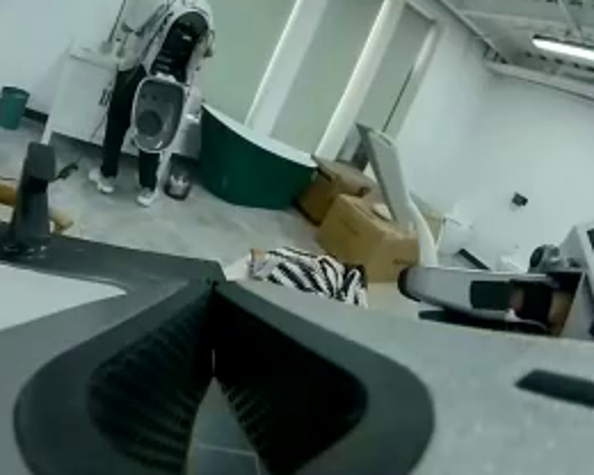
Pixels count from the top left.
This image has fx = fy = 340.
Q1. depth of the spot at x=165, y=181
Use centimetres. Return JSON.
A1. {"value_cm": 244.2}

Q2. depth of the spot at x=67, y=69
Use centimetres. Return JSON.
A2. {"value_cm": 171.6}

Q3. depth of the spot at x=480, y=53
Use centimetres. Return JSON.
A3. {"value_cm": 417.5}

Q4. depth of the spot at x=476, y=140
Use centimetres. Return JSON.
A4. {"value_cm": 469.2}

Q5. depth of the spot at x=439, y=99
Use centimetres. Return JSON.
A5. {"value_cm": 417.9}

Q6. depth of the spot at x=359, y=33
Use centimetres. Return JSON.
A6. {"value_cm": 323.3}

